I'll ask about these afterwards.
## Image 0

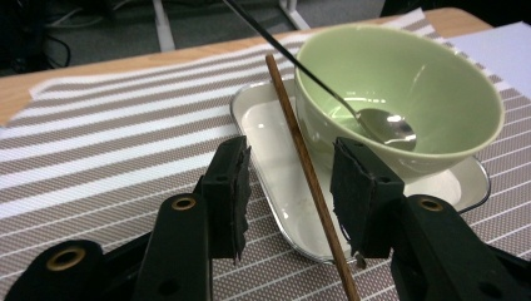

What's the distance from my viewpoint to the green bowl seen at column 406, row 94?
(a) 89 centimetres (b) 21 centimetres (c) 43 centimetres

b

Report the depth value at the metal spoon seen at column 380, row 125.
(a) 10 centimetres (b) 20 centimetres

b

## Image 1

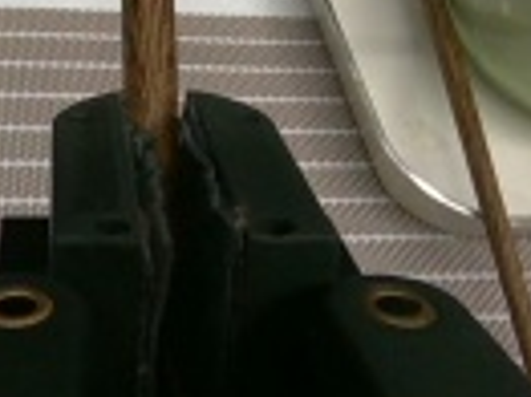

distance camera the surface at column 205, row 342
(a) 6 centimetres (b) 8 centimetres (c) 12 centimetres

b

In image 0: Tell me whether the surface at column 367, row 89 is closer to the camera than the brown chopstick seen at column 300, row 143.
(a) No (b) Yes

a

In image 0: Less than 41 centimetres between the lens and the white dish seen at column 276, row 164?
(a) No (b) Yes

b

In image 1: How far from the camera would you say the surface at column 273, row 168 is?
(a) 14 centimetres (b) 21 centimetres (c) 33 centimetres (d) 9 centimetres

d

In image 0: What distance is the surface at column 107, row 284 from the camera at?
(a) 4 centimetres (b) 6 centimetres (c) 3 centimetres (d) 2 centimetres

b

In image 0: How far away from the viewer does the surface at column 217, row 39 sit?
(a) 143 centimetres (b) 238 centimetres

a

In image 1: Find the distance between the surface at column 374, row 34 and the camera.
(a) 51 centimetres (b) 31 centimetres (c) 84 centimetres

b

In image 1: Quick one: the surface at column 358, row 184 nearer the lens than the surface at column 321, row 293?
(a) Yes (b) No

b

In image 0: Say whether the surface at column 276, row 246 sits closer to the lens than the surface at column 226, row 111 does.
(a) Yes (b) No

a

